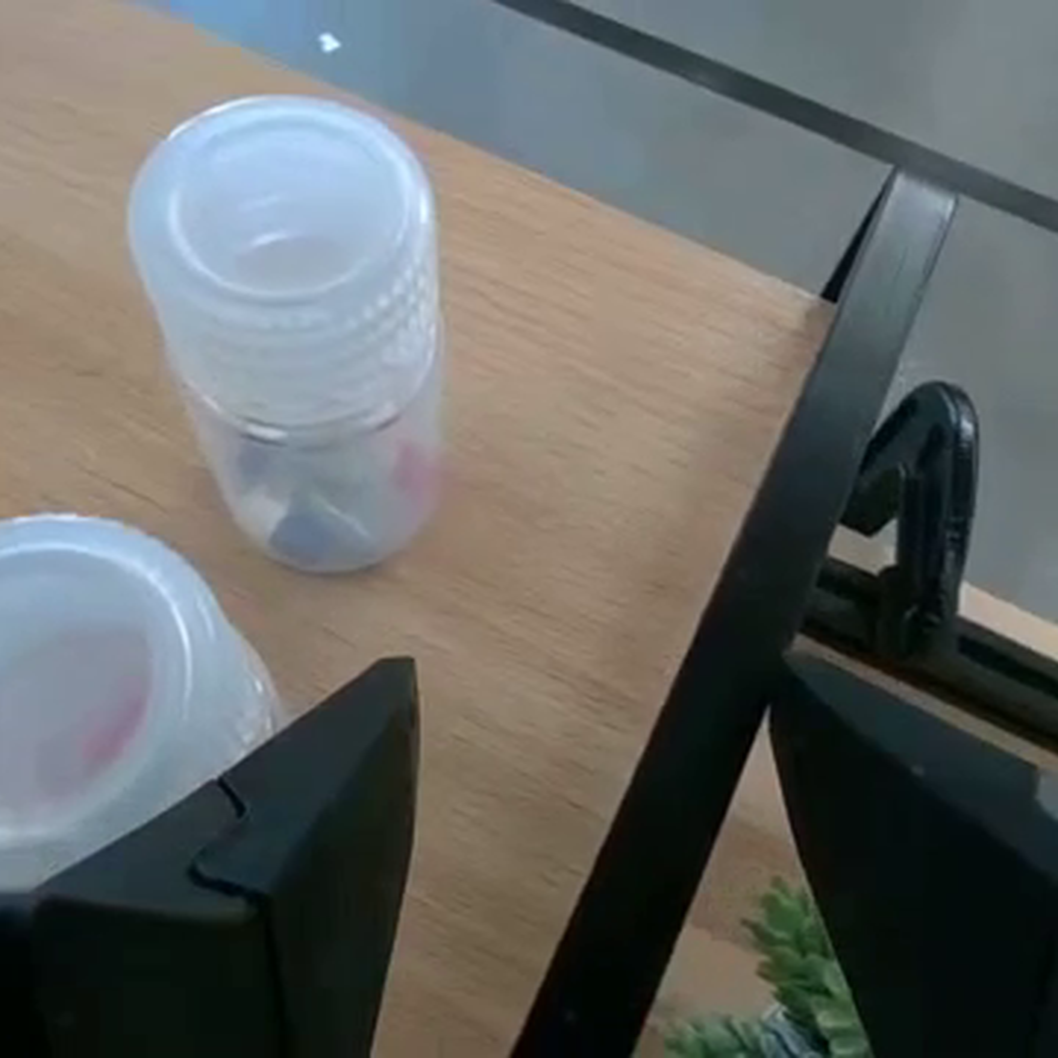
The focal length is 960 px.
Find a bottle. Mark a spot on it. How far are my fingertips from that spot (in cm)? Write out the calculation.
Where the fingertips would meet: at (612, 694), depth ≈ 10.9 cm
Bottle: at (280, 204), depth ≈ 10.2 cm
Forward = object depth − fingertip depth = 10.2 − 10.9 = -0.7 cm
Right of the fingertips ≈ -3.6 cm
Down from the fingertips ≈ -5.4 cm
Straight-line distance = √(forward² + right² + down²) = √((-0.7)² + (-3.6)² + (-5.4)²) = 6.5 cm
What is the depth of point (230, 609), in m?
0.14
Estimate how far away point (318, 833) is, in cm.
6.8
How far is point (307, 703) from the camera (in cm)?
13.9
